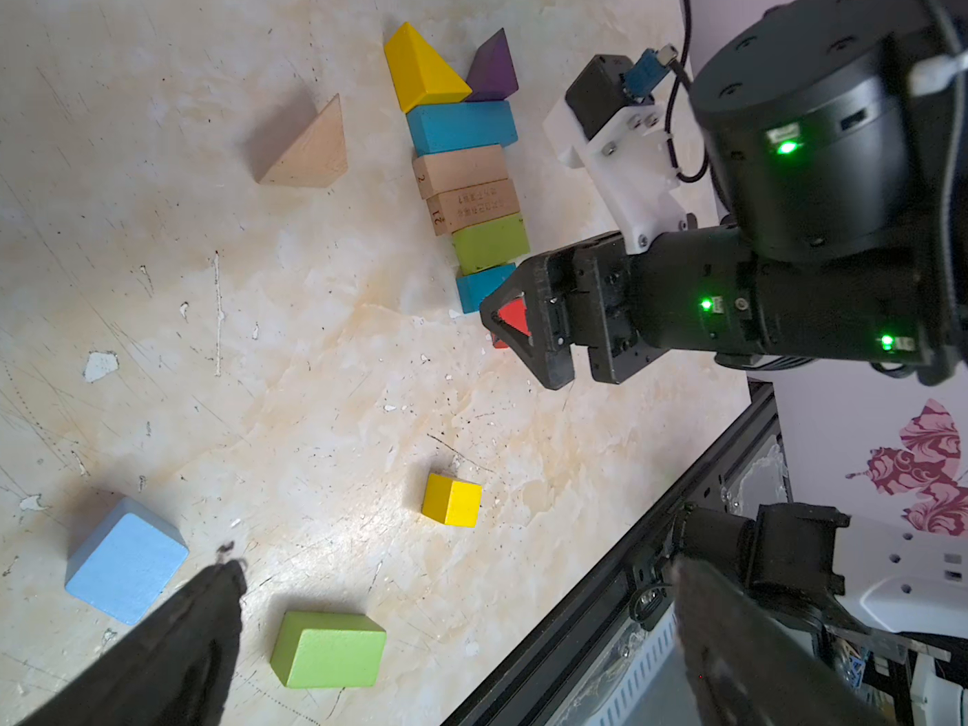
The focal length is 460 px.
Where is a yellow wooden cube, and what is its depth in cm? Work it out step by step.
Position in the image: (451, 504)
Edge pixels: (424, 495), (478, 508)
Size in pixels = √((478 - 424)² + (508 - 495)²) = 56 px
Real size ≈ 3.5 cm
Distance from the camera = focal length × real size / size in pixels = 460 × 3.5 / 56 = 28.8 cm
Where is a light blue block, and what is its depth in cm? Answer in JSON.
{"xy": [125, 563], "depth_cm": 17.8}
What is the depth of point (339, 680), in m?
0.232
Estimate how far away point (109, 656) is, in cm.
7.0
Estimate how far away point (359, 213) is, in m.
0.283
